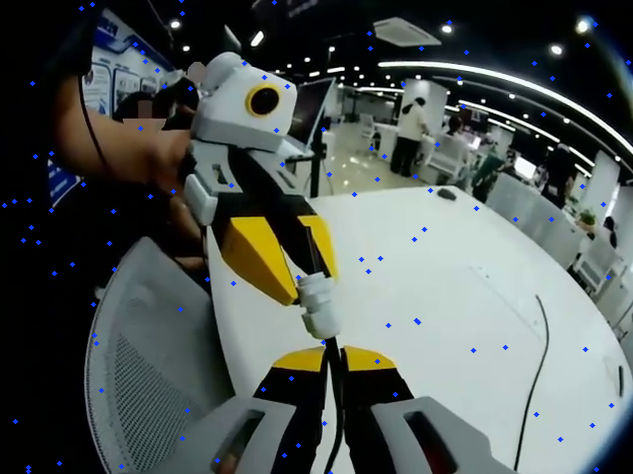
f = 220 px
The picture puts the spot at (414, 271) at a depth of 1.4ft.
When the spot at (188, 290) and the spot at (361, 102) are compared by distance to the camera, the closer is the spot at (188, 290).
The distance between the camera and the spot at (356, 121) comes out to 17.4ft.
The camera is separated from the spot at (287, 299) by 0.3ft.
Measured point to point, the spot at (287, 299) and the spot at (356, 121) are 20.5ft apart.
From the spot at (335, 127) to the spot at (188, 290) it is 19.2ft.
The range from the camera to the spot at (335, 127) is 17.2ft.
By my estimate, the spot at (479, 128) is 7.9ft from the camera.
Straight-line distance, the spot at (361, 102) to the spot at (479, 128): 12.3ft.
